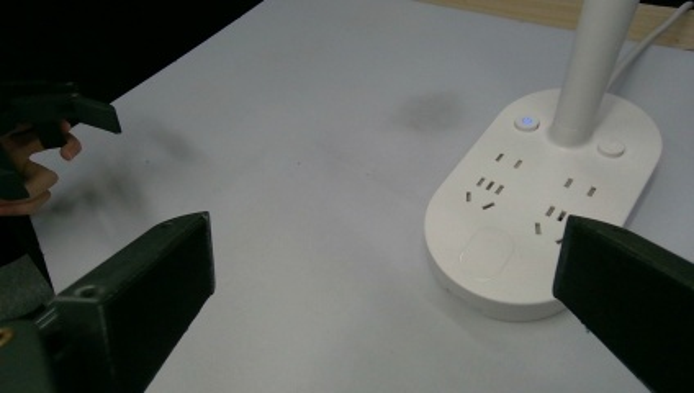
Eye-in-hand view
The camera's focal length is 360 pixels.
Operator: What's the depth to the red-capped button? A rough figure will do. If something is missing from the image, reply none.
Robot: none
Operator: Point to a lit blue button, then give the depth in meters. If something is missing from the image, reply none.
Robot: (526,123), 0.24 meters
